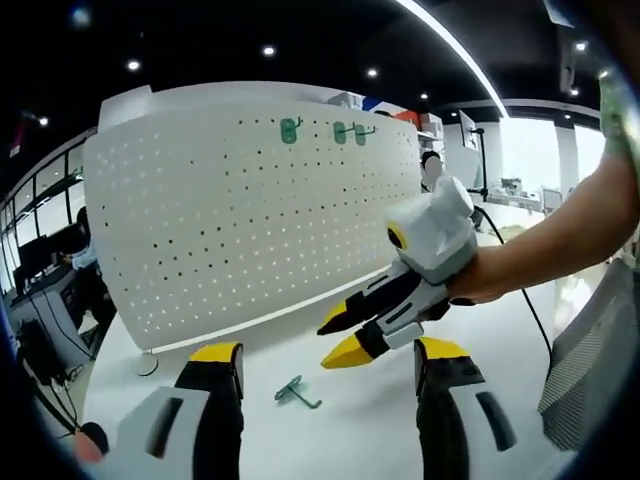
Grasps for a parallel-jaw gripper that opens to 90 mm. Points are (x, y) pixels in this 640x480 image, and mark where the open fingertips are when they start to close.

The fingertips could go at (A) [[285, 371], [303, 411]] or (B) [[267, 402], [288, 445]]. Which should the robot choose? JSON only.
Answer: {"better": "A", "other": "misses"}

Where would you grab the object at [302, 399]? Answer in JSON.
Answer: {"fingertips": [[284, 374], [295, 411]]}

